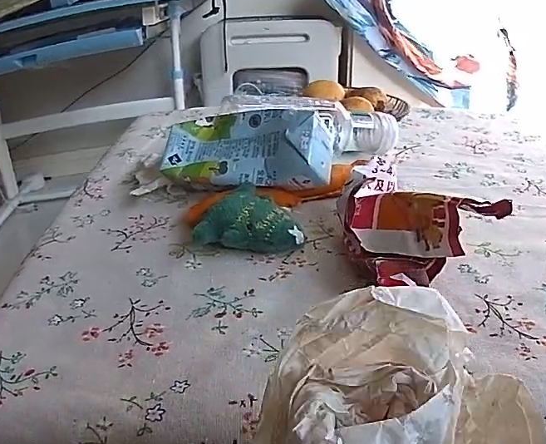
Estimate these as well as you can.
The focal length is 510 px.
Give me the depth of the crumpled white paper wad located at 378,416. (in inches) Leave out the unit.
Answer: 4.6
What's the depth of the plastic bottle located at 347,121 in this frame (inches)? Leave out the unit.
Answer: 17.5
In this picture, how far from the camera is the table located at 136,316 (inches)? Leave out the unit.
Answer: 10.7
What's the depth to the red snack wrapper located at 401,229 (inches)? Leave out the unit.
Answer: 11.0
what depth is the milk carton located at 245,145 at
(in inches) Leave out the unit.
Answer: 15.0
